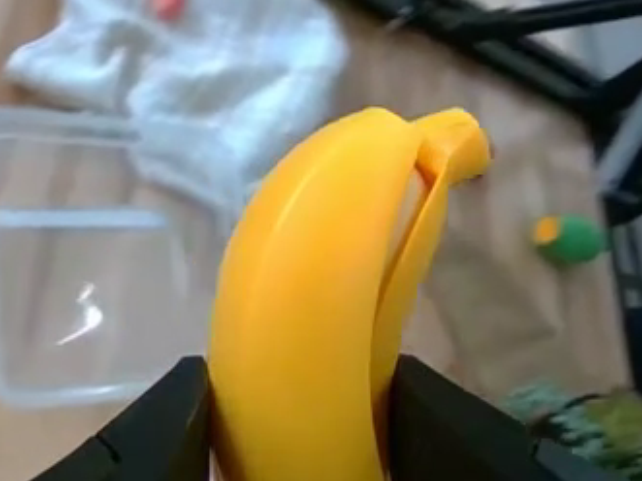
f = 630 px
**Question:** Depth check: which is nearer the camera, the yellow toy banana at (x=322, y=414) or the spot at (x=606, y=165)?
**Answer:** yellow toy banana at (x=322, y=414)

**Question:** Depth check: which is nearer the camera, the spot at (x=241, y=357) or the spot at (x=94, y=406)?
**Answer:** spot at (x=241, y=357)

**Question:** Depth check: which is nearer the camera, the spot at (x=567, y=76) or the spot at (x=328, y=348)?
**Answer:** spot at (x=328, y=348)

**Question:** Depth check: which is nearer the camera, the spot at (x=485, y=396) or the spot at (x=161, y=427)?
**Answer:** spot at (x=161, y=427)

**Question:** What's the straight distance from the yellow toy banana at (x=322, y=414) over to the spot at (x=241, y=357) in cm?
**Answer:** 1.4

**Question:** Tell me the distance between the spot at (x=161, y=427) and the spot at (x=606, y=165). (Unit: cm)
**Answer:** 83.2

